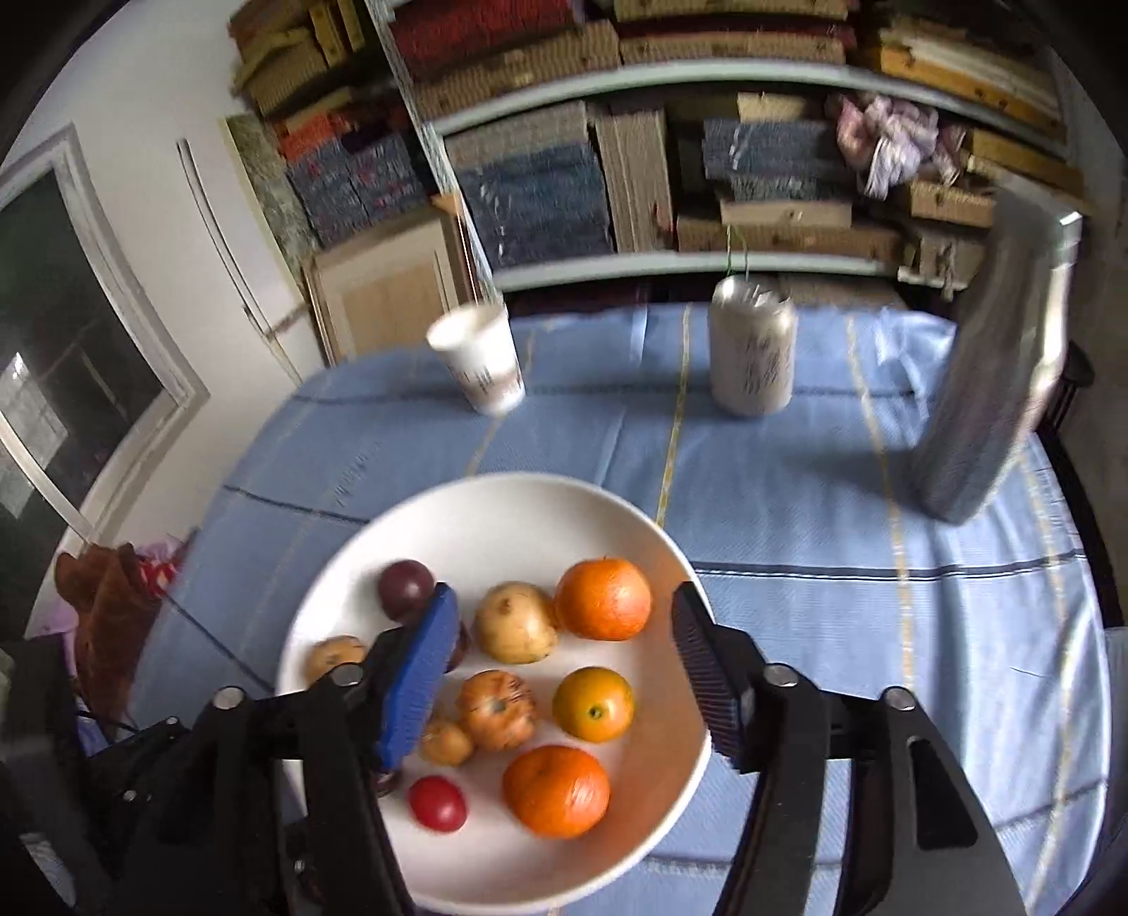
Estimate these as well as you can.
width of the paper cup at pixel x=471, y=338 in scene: 5.9 cm
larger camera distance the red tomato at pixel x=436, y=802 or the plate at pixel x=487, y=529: the plate
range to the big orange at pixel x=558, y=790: 13.9 cm
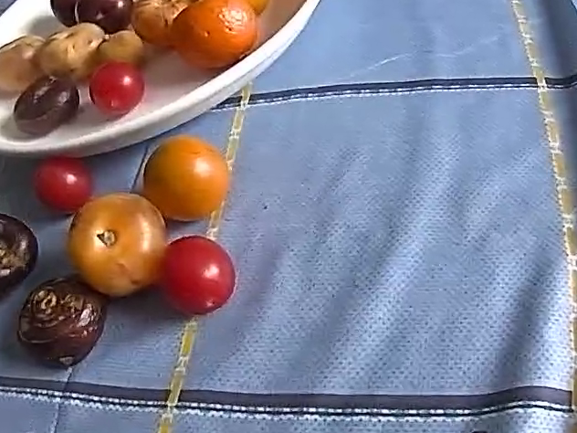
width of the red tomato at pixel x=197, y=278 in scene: 2.9 cm
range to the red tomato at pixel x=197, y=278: 21.9 cm
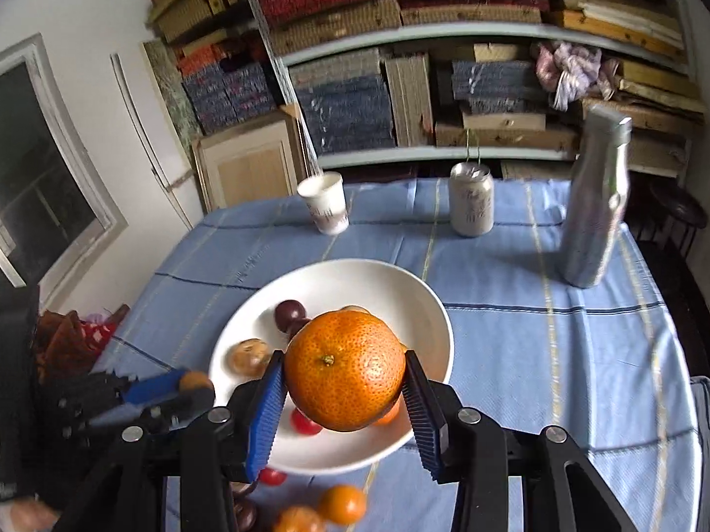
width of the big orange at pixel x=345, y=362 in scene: 4.4 cm
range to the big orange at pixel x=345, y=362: 9.9 cm
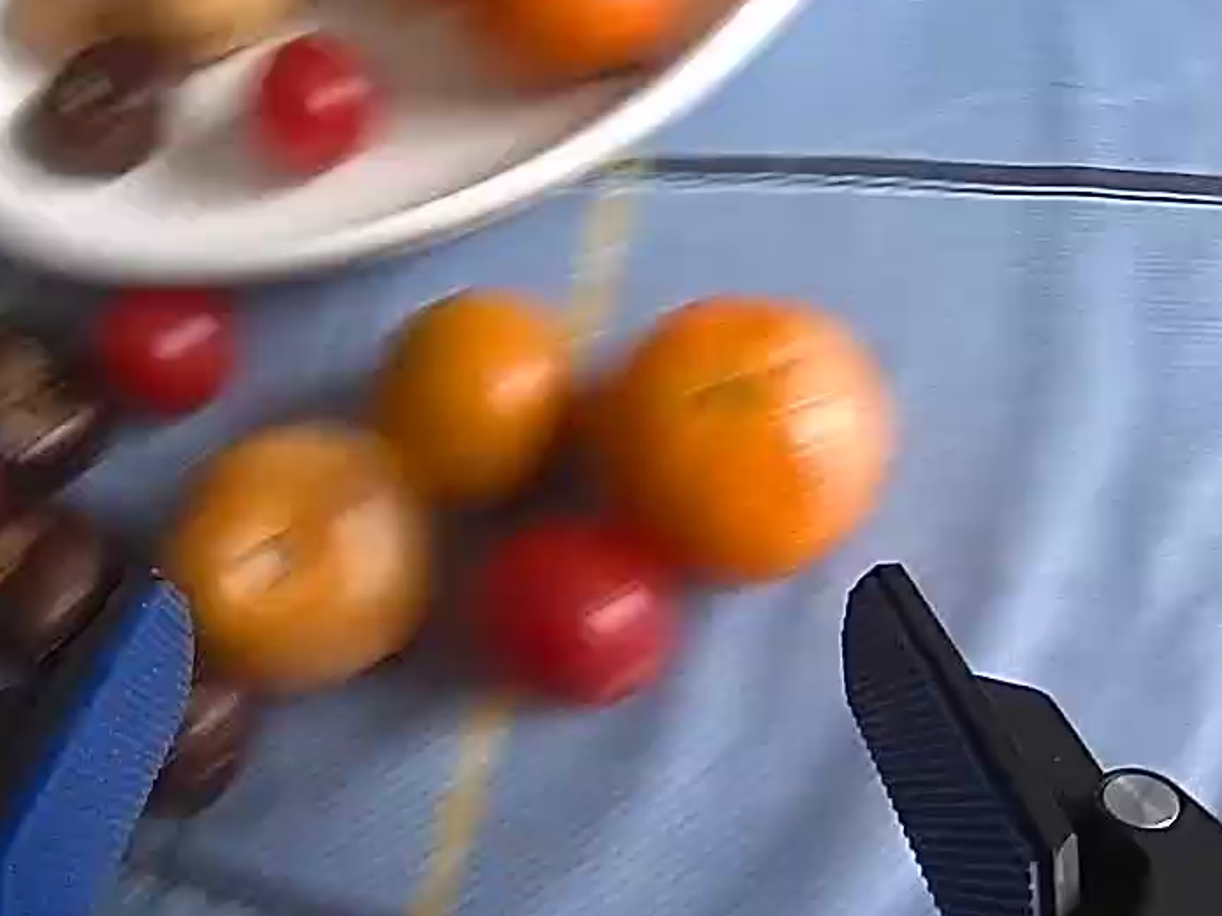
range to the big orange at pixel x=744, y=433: 15.8 cm
